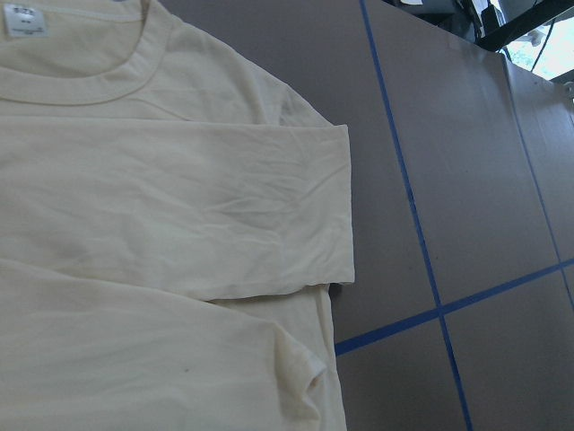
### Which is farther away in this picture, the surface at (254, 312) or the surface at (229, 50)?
surface at (229, 50)

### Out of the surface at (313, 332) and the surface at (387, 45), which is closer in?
surface at (313, 332)

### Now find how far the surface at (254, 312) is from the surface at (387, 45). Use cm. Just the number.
39.8

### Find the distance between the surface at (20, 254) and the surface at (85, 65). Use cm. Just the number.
13.0

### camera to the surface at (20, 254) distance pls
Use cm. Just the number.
22.1

